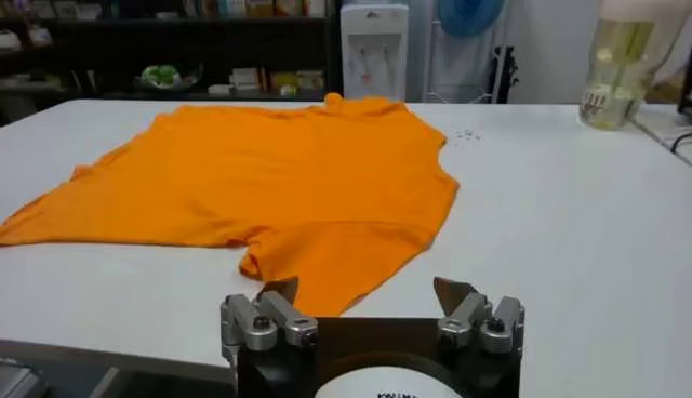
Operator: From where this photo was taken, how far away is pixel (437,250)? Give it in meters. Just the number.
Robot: 0.366
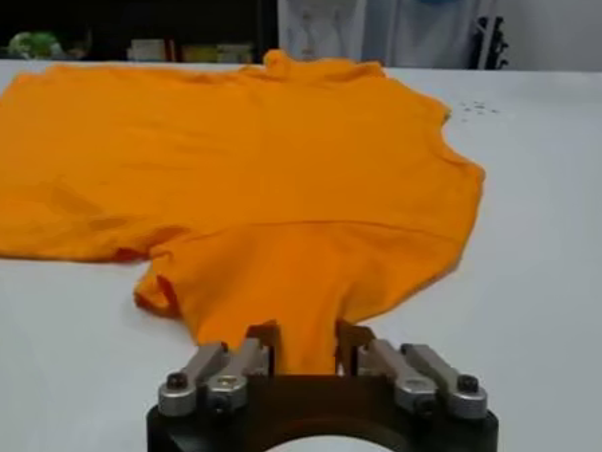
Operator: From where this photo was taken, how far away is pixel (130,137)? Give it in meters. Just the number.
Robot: 0.435
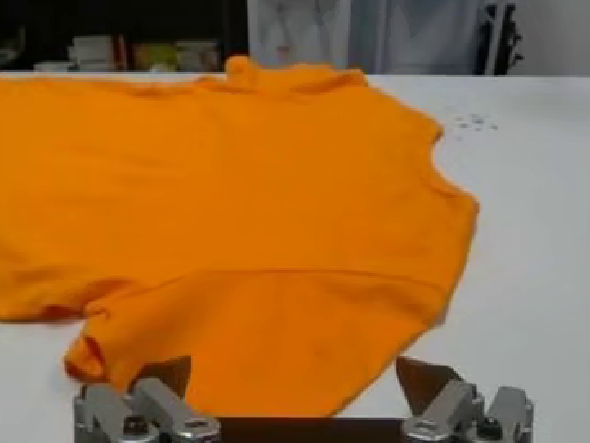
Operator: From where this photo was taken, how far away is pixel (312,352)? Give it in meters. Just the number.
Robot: 0.264
